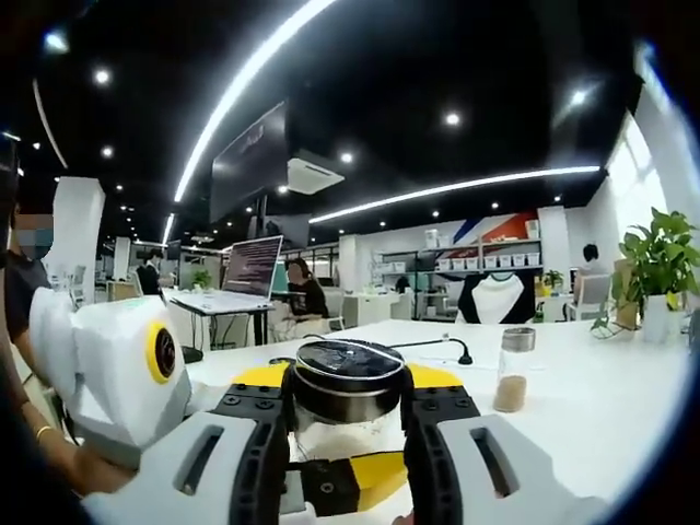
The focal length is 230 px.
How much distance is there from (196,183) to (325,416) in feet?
15.260

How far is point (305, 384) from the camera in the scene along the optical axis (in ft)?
0.303

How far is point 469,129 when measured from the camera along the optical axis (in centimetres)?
236.2

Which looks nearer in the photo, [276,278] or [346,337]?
[346,337]

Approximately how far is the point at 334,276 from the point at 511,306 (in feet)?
16.433

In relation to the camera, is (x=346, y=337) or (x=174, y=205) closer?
(x=346, y=337)

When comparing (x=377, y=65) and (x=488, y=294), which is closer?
(x=488, y=294)

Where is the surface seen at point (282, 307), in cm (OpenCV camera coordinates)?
(-64.1, 44.8, 217.3)

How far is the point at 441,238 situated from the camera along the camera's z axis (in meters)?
5.191

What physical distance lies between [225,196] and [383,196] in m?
4.052

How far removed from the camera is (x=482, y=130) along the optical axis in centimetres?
232.4

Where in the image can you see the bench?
(613, 438)

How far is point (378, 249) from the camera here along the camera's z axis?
585.3 cm

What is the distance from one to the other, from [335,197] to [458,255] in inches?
119.50

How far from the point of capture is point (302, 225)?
6.890 ft

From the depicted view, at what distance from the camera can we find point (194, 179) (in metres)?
3.335

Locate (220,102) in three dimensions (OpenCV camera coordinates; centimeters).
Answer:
(-118.2, -148.1, 150.8)

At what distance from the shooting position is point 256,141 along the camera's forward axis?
745 mm
